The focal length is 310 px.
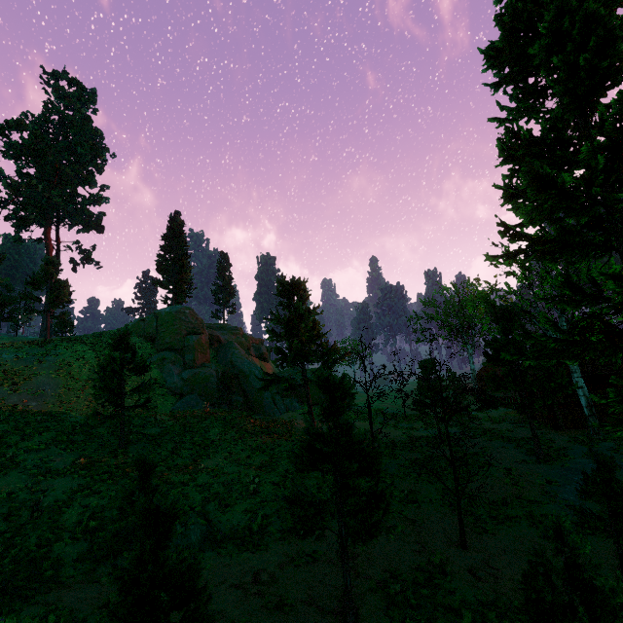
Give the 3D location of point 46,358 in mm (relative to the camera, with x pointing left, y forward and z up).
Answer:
(22992, 27000, -4092)

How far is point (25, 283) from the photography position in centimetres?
3108

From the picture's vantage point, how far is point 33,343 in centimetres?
2950

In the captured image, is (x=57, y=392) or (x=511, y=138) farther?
(x=57, y=392)

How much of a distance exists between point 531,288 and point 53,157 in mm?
57048

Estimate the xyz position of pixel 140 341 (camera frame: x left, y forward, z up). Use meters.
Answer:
(17.27, 31.48, -3.00)

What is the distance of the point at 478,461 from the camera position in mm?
17359

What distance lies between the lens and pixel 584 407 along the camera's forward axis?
20016 mm

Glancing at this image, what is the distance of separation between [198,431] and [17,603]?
1106cm

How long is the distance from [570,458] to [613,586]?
47.4 ft

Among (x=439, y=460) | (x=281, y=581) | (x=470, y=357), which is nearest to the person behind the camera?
(x=281, y=581)

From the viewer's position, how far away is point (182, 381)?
92.9ft

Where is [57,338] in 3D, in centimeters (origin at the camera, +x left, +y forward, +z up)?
(2529, 3106, -267)

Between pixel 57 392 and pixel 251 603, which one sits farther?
pixel 57 392

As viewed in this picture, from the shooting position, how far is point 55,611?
303 inches

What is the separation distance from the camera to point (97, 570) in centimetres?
955

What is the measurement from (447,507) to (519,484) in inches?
148

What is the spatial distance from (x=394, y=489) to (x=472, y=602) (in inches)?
270

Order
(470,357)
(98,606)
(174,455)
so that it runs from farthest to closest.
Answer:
(470,357) → (174,455) → (98,606)

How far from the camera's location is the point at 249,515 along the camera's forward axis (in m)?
12.4

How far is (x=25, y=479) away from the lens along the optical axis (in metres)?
12.7

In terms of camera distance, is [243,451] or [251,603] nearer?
[251,603]

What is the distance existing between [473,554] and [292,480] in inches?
314
